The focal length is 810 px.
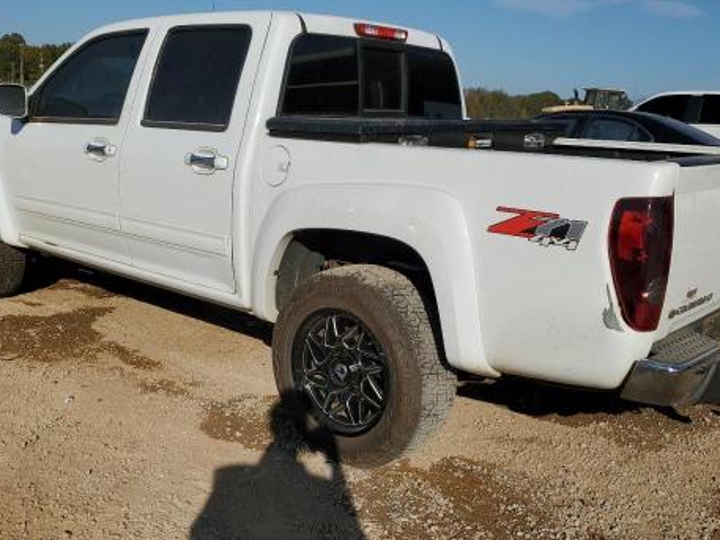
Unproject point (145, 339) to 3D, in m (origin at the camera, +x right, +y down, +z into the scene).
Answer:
(-1.38, 0.45, 5.16)

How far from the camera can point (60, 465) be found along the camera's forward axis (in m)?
3.45

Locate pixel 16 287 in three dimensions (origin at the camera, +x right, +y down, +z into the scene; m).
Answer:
(-2.48, 0.13, 5.82)

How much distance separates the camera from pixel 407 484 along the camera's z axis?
3458 millimetres

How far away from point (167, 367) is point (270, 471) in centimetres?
141

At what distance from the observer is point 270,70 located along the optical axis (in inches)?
153

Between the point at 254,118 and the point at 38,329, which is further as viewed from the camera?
the point at 38,329

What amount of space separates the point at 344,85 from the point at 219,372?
1766mm

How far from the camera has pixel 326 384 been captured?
3644mm

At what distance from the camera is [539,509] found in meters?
3.32

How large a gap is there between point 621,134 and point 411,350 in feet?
23.0

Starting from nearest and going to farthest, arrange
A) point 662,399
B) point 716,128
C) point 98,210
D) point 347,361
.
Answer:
point 662,399 < point 347,361 < point 98,210 < point 716,128

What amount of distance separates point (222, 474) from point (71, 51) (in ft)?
9.68

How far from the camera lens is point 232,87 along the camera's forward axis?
158 inches

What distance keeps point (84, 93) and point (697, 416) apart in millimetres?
3970

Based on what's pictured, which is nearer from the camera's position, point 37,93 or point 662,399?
point 662,399

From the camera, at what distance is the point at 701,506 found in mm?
3393

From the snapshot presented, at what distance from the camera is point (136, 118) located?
4404mm

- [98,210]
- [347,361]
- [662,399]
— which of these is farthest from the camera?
[98,210]

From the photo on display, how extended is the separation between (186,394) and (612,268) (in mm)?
2467

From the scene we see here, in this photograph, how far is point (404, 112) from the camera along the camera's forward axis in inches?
192

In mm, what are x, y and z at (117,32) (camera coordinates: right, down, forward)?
(-1408, -1379, 4713)

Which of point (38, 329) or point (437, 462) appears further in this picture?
point (38, 329)
